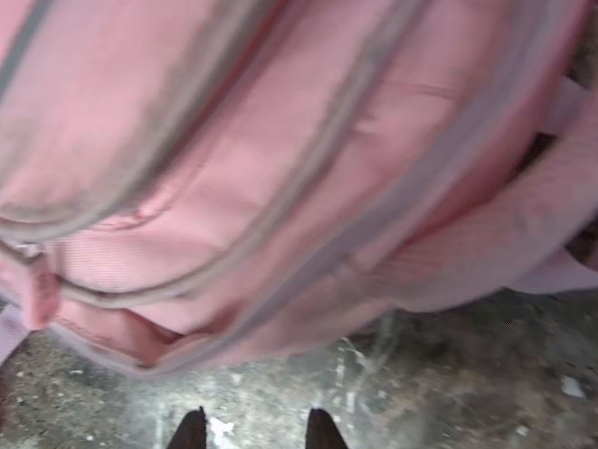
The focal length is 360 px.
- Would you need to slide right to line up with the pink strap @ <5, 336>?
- no
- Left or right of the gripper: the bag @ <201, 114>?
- left
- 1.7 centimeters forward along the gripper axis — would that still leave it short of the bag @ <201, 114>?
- yes
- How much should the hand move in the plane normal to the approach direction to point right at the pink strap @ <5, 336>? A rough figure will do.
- left by 14 centimeters, down by 6 centimeters
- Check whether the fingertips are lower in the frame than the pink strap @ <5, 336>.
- yes
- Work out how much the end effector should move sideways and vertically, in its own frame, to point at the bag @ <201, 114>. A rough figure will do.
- left by 1 centimeter, up by 7 centimeters
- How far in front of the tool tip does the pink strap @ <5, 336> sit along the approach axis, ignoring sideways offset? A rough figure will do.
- approximately 10 centimeters
